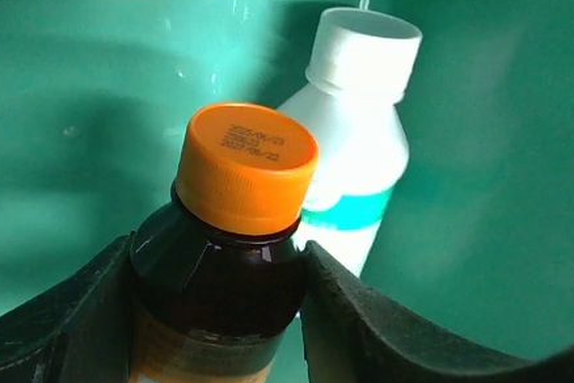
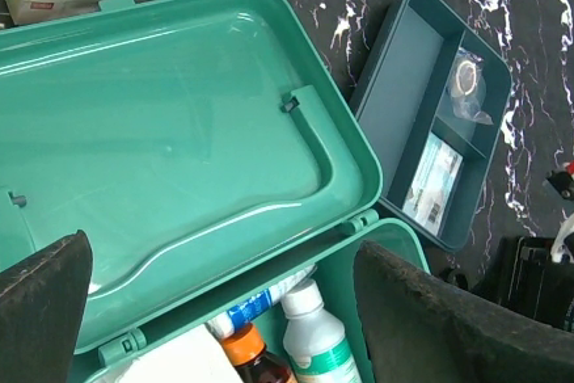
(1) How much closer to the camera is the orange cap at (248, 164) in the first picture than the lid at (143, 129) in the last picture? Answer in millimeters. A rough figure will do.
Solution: 185
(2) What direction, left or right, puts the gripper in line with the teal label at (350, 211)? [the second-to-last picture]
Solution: right
